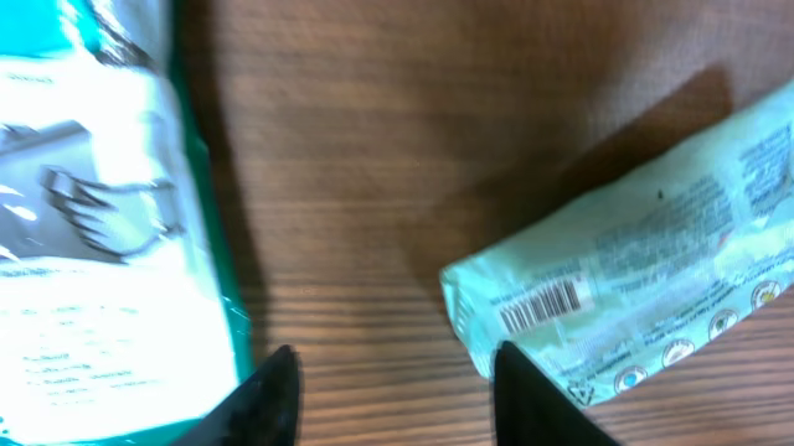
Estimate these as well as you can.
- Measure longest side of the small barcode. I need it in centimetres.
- 2.5 centimeters
